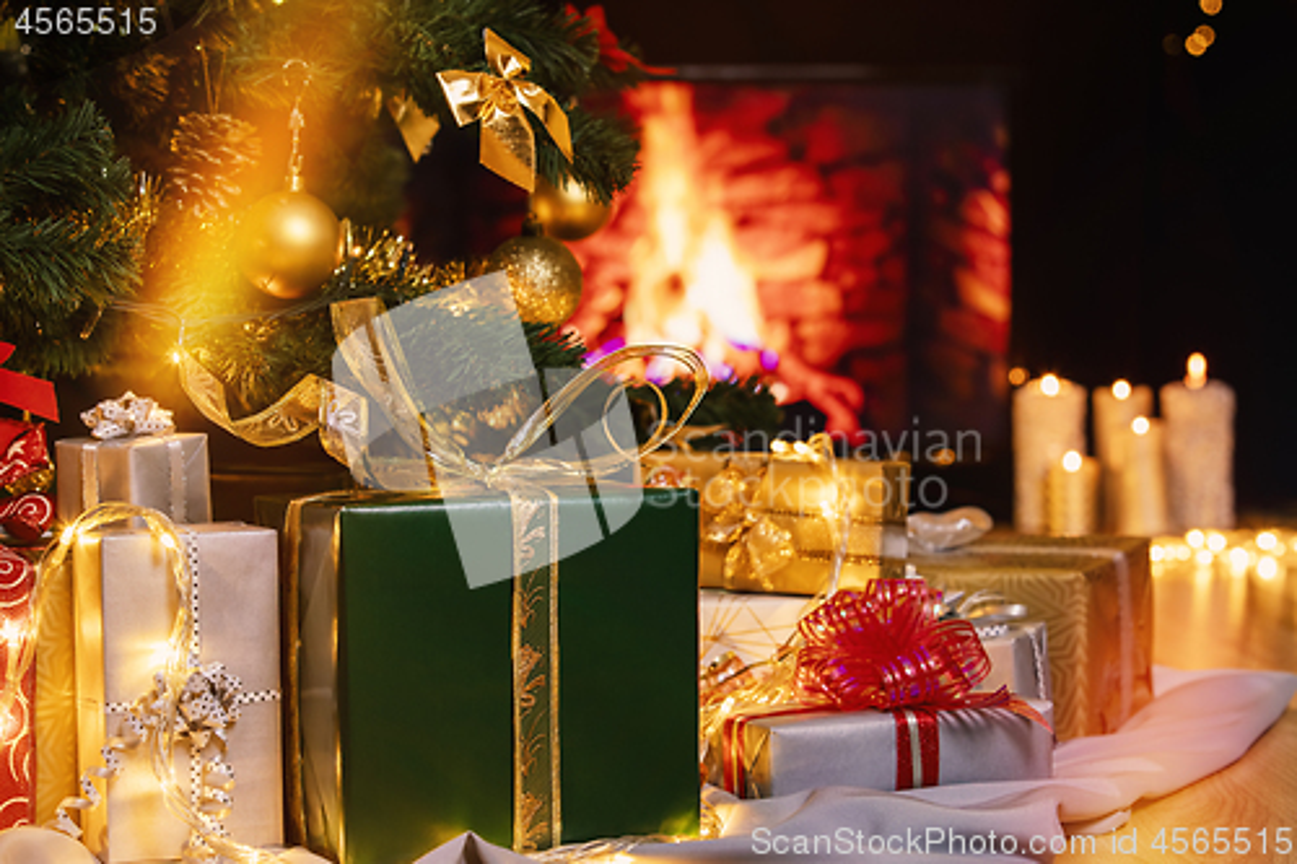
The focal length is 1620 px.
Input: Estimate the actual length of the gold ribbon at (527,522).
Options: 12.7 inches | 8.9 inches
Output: 12.7 inches
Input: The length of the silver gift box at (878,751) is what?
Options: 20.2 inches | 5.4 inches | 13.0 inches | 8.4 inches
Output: 8.4 inches
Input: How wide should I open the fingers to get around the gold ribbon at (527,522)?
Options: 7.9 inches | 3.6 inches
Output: 7.9 inches
